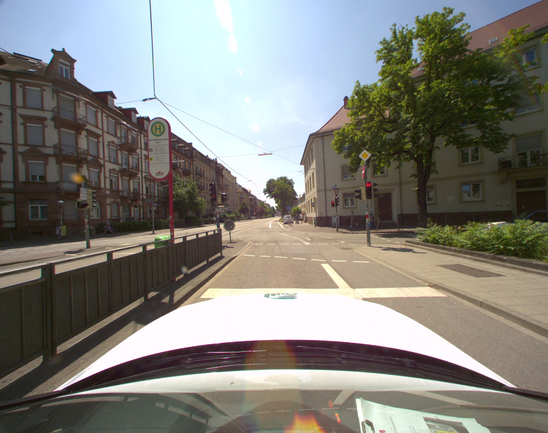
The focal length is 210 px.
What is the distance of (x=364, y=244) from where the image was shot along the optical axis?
33.9 feet

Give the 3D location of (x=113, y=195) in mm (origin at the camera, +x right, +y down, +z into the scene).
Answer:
(-21586, -2588, 26861)

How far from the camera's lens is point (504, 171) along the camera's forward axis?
15.0 m

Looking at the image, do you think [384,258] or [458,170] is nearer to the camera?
[384,258]

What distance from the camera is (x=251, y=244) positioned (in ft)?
36.9

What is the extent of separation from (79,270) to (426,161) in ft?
63.0

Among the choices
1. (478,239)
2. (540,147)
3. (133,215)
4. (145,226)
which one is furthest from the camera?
(133,215)

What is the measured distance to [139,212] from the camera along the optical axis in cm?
3165

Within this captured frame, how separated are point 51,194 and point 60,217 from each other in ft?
13.9

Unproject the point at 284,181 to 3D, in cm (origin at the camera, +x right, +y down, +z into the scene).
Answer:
(210, -1031, 6391)

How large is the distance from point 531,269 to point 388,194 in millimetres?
17546

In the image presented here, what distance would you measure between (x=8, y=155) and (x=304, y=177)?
112 ft

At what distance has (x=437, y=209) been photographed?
716 inches

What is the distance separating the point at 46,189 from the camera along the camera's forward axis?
809 inches

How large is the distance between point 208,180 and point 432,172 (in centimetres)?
5712

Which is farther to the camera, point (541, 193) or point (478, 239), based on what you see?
point (541, 193)

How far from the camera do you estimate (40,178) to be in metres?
20.7

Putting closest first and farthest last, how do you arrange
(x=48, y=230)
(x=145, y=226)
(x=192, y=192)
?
(x=48, y=230) → (x=145, y=226) → (x=192, y=192)

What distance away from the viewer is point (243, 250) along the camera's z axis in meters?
9.38

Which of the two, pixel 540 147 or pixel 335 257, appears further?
pixel 540 147

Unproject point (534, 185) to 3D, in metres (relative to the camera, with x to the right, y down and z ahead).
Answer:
(18.53, -2.09, 14.78)

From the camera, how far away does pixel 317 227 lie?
22.4 m

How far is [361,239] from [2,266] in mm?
15416
